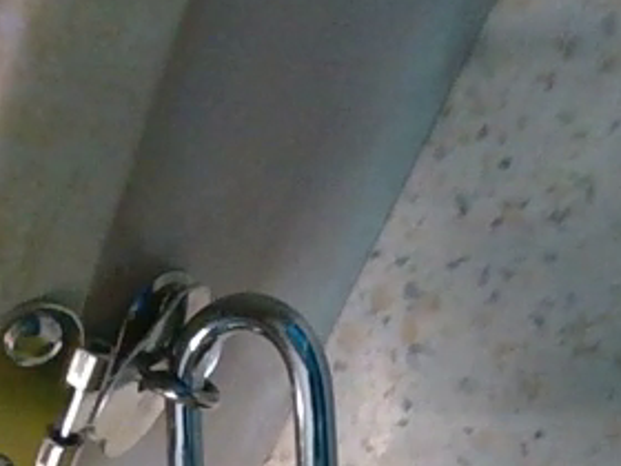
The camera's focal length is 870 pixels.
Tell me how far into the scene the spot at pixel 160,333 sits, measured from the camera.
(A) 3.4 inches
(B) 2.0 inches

A

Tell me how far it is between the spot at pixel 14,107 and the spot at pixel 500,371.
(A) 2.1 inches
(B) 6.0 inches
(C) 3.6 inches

C

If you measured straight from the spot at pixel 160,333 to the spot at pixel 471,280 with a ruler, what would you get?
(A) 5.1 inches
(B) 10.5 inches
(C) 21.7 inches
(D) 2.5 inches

D

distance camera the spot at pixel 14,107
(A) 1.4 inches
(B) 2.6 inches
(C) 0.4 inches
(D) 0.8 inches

B

